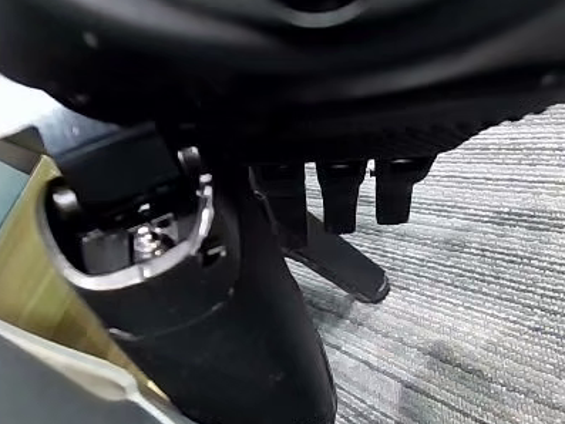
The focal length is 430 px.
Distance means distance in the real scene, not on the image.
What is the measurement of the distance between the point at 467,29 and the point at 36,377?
103 millimetres

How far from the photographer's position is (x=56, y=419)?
88mm

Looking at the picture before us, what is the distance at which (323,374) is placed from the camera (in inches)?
5.08

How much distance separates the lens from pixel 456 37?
71 mm

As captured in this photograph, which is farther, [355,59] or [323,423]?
[323,423]

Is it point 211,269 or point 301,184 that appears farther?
point 301,184

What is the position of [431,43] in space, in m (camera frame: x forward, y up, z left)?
(0.071, 0.026, -0.023)

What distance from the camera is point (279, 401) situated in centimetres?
11.7

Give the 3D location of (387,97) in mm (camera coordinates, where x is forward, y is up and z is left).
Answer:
(67, 17, -16)

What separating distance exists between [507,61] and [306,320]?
0.239ft

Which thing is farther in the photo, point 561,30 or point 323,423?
point 323,423

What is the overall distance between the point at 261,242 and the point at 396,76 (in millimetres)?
39

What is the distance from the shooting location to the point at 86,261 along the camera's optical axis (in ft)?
0.25

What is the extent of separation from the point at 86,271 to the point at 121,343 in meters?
0.02

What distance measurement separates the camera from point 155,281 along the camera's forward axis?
7.3 cm

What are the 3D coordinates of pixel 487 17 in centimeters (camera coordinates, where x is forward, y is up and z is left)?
(7.0, 2.9, -3.1)

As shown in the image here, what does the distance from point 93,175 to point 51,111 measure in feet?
0.04

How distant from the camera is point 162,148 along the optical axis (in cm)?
6.8

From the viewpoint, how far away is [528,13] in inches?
2.73

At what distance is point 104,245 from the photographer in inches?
2.97

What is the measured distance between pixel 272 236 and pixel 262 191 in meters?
0.03
